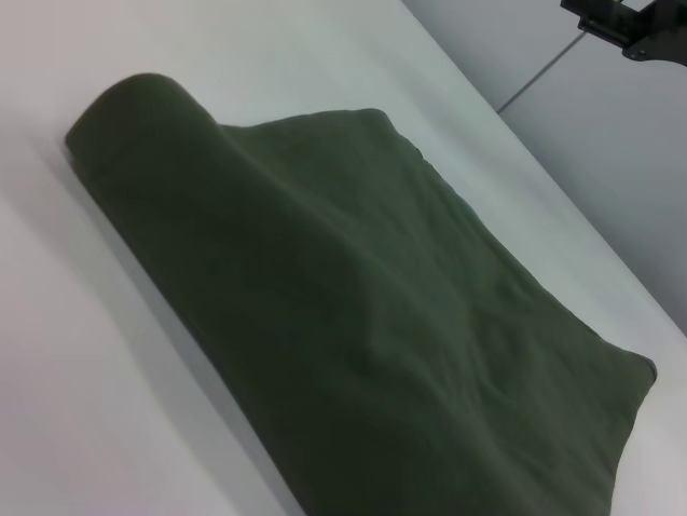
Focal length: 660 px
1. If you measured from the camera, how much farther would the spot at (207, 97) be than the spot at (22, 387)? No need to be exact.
16 centimetres
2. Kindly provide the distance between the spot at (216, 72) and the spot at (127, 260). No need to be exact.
17 centimetres
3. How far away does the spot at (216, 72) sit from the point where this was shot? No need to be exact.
36 centimetres
